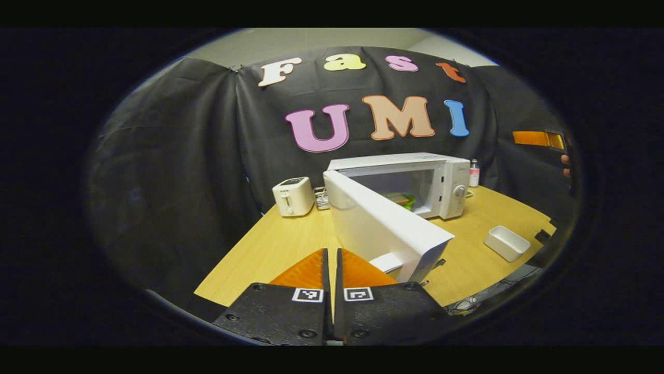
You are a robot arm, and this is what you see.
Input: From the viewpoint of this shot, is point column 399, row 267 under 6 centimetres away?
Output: No
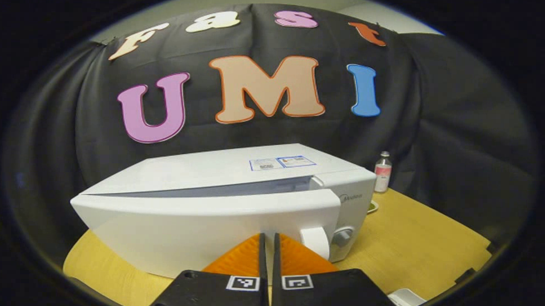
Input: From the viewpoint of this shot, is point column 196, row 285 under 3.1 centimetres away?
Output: No
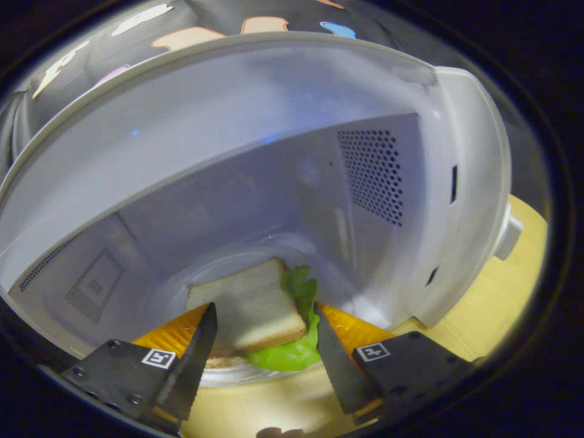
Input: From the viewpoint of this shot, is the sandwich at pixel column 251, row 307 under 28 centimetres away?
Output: Yes
